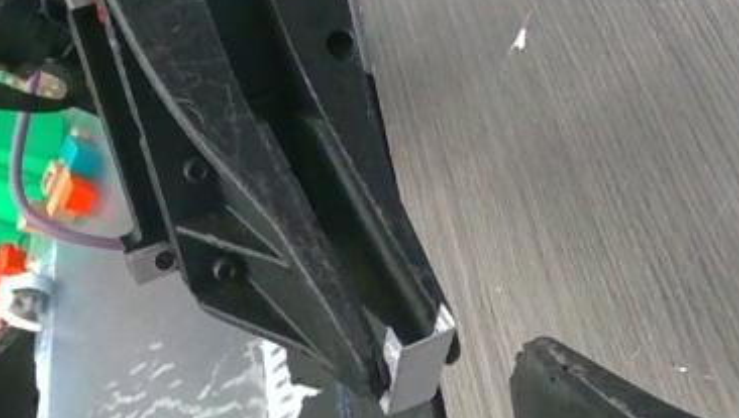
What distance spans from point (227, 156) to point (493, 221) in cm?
24.8

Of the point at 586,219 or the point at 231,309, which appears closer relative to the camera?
the point at 231,309

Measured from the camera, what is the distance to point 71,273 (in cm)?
82.5

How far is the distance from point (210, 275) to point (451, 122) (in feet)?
0.86

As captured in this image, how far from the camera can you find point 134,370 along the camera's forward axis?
0.66 meters

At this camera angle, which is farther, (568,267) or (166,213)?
(568,267)

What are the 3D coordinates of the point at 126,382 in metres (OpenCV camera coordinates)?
(-0.193, 0.137, 0.671)

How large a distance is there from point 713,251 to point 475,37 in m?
0.19

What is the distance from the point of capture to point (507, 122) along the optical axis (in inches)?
17.34

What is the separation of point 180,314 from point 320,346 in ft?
1.50

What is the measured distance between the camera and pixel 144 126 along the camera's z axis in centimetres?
22.0

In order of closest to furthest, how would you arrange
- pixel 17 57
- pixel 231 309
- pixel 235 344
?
1. pixel 231 309
2. pixel 17 57
3. pixel 235 344

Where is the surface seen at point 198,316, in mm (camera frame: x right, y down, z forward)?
(-122, 76, 611)

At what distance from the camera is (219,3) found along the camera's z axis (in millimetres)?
219

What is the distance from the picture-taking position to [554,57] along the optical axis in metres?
0.43

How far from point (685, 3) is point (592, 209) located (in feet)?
0.31

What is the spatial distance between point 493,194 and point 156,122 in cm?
24.1

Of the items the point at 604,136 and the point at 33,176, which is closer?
the point at 604,136

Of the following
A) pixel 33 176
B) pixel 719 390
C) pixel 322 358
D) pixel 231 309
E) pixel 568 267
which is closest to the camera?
pixel 322 358

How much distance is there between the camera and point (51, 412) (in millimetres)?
767

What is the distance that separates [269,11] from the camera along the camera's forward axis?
8.49 inches

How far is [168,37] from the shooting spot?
0.20 metres

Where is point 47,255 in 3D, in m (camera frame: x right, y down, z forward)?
(-0.338, 0.048, 0.887)
